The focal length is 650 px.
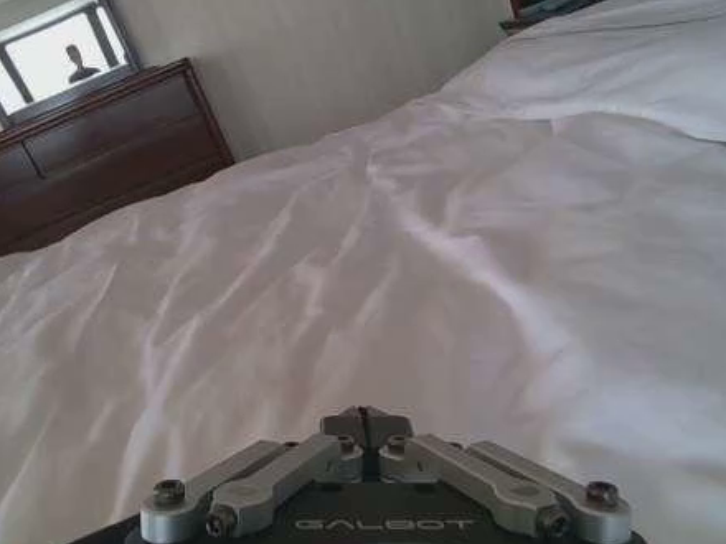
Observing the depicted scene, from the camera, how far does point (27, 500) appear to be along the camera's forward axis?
1.368 feet

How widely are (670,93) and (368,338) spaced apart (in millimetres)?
377

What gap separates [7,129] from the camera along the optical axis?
286.5cm

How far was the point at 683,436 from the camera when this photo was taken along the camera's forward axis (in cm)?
28.9

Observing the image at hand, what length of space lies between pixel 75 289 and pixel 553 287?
0.67 m

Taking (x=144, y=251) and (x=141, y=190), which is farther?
(x=141, y=190)

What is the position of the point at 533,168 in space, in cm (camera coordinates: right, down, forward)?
(16.3, -9.9, 63.1)

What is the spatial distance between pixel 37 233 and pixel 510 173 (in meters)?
2.52

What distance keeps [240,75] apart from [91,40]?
0.69 metres

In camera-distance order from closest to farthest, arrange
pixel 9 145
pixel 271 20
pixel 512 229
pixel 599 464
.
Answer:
pixel 599 464
pixel 512 229
pixel 9 145
pixel 271 20

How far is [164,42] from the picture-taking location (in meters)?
2.98

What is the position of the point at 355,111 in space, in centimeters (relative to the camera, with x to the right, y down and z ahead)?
(-3.9, -80.7, 326.2)

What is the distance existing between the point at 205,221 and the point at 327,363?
1.942 ft

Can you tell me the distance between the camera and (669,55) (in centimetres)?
64.0

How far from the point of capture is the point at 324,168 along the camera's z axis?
106.8 centimetres

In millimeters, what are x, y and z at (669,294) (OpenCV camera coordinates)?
(172, 13, 373)

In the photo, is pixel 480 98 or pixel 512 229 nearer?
pixel 512 229

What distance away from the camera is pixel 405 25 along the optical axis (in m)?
3.18

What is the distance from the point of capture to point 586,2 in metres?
1.92

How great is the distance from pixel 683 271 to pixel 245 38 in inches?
117.47

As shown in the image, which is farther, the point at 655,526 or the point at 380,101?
the point at 380,101

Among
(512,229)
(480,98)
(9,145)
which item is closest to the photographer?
(512,229)

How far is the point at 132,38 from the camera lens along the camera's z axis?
9.677 ft
